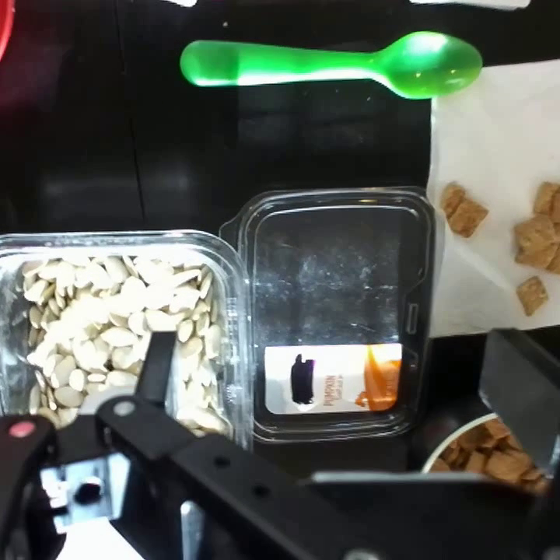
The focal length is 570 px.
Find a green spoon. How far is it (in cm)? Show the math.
Position in the image: (301, 64)
Edges: (180, 65), (482, 65)
Span in pixels = 482 − 180 = 302 px
Physical span ≈ 16.1 cm
Distance from the camera = focal length × physical span / span in pixels = 570 × 16.1 / 302 = 30.4 cm
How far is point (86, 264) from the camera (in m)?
0.308
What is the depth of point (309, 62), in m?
0.304
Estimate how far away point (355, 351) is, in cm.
37.3
